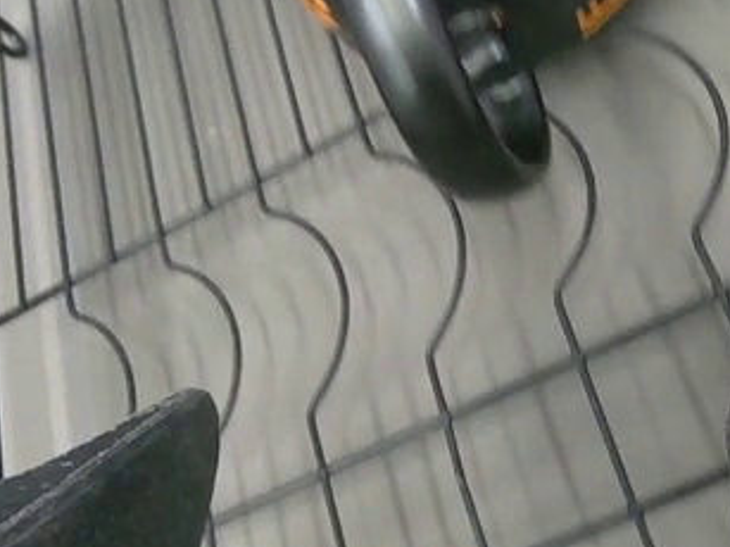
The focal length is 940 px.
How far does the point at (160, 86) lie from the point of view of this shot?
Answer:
Approx. 0.333 m
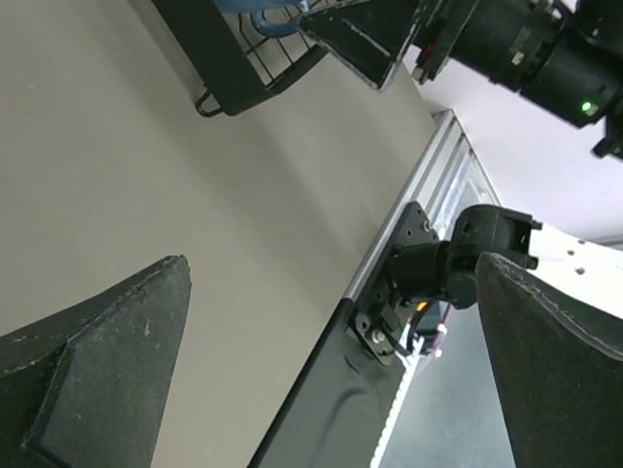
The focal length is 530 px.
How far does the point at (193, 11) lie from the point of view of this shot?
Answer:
Approx. 0.364 m
